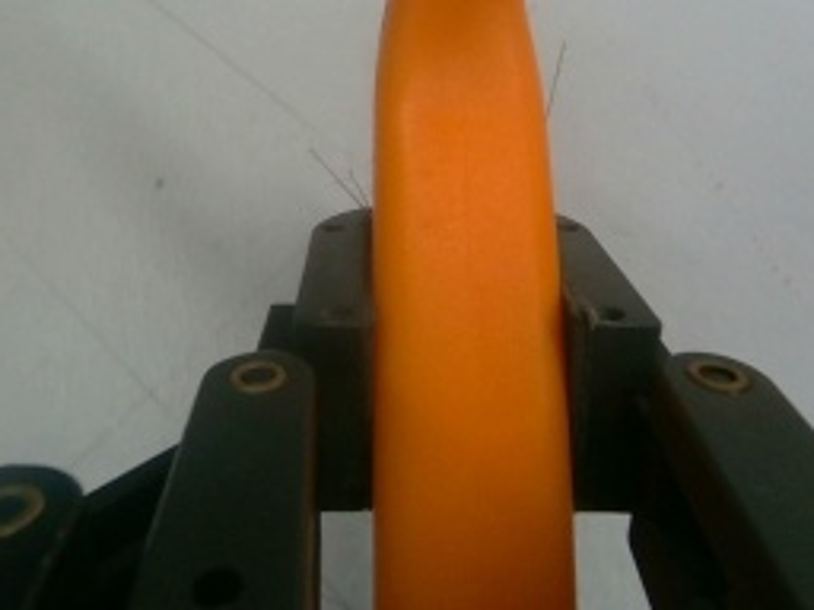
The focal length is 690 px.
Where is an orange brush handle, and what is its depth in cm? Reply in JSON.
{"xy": [472, 401], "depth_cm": 7.7}
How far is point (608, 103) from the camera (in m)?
0.231
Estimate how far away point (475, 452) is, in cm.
7.5
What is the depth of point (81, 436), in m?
0.188
